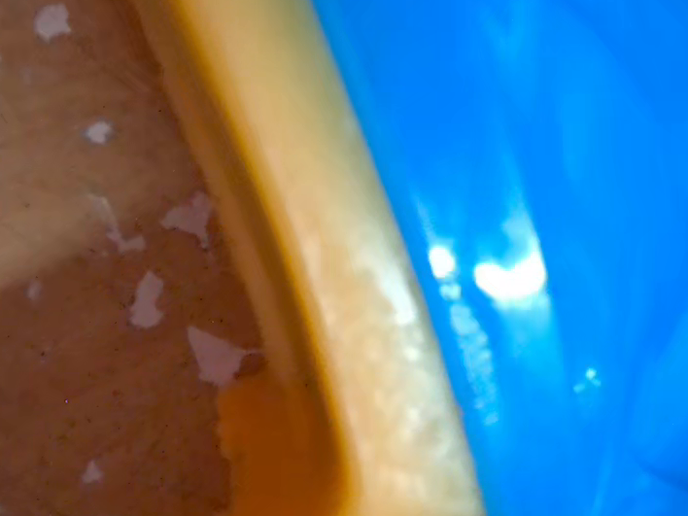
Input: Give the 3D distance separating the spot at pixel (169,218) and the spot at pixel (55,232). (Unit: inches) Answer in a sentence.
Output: A string stretched from the spot at pixel (169,218) to the spot at pixel (55,232) would measure 0.7in.
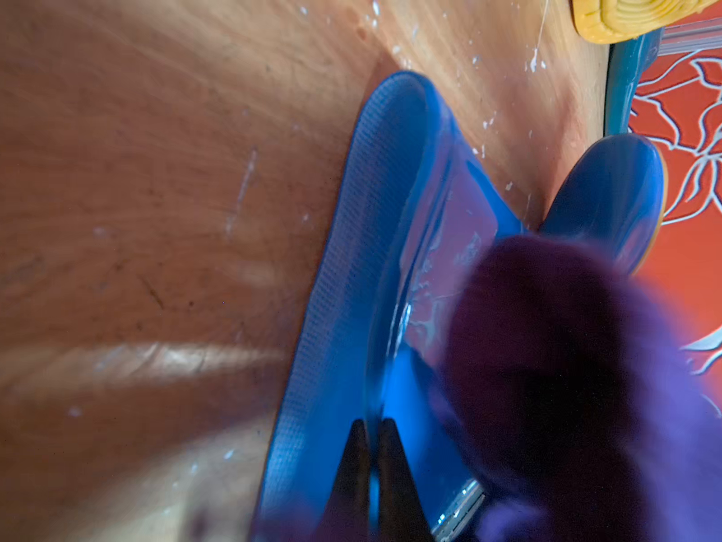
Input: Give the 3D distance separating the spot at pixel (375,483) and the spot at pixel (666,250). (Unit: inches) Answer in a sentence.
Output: A string stretched from the spot at pixel (375,483) to the spot at pixel (666,250) would measure 31.3in.
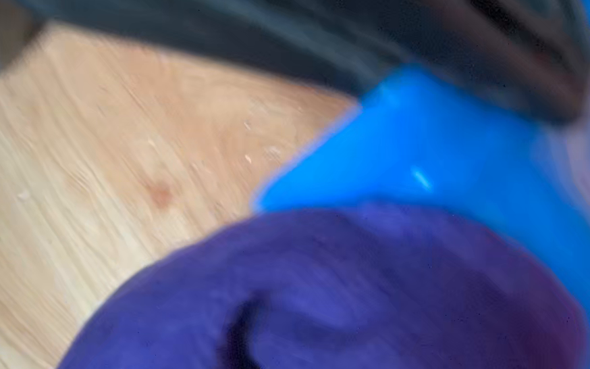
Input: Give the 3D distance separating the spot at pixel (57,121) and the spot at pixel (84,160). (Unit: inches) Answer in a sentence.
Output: A string stretched from the spot at pixel (57,121) to the spot at pixel (84,160) would measure 1.2in.
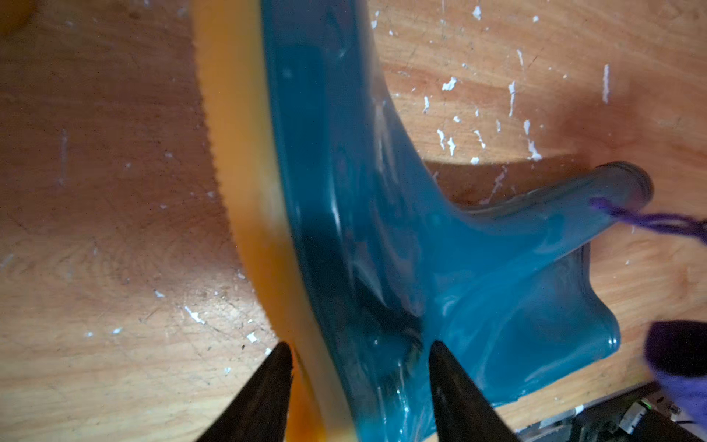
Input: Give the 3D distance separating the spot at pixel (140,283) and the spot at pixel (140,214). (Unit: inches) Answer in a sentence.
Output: A string stretched from the spot at pixel (140,283) to the spot at pixel (140,214) would measure 1.2in.
